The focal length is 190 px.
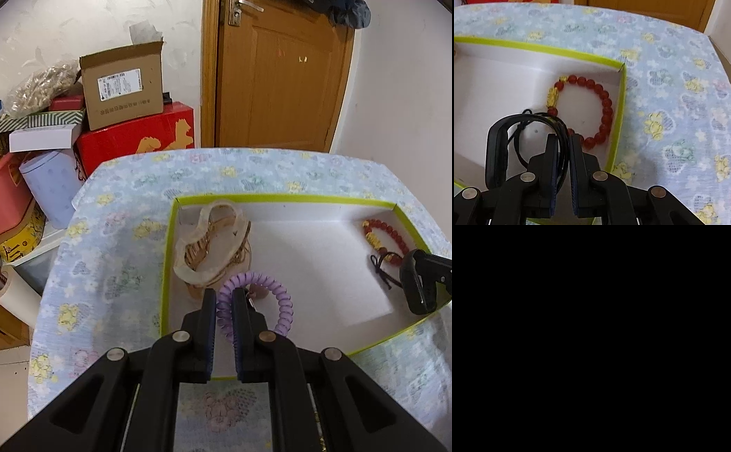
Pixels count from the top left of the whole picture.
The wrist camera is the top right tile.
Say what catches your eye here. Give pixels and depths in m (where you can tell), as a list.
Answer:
- box [621, 98]: 0.157 m
- red bead bracelet [593, 108]

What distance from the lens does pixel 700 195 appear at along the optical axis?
0.14 metres

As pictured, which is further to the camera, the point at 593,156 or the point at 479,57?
the point at 479,57

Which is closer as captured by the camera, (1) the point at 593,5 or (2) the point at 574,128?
(2) the point at 574,128

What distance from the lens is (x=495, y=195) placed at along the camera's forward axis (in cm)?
6.9

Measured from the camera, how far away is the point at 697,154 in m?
0.16

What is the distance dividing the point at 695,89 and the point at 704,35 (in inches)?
6.69

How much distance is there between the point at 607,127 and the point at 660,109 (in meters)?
0.07

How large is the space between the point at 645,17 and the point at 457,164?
0.35m

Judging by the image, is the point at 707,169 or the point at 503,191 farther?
the point at 707,169

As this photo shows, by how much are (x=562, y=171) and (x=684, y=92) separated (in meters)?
0.17

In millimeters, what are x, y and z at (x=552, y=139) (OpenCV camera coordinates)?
(-23, 17, 111)

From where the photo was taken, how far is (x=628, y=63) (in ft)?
0.74

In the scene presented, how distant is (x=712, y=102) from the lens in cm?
20.2

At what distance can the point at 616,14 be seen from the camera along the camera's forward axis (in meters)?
0.30

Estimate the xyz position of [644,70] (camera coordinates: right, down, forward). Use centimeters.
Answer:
(6.5, -5.0, 22.0)

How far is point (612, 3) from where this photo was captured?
2.779ft

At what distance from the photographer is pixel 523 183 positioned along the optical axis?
0.07 metres
